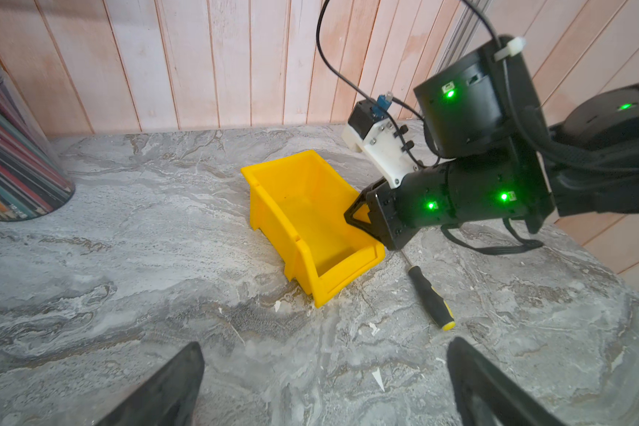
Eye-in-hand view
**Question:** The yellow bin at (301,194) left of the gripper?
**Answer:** yes

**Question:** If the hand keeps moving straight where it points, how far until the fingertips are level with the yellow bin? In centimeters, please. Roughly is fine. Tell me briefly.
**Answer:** About 32 centimetres.

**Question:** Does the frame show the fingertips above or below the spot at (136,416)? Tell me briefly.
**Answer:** In the frame, the fingertips are above the spot at (136,416).

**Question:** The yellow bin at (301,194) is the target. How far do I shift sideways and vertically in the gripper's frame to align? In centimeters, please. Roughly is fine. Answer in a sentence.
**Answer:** Move the gripper 4 centimetres left and 7 centimetres down.

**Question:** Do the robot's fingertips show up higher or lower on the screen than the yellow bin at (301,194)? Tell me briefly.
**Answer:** The robot's fingertips are lower in the picture.

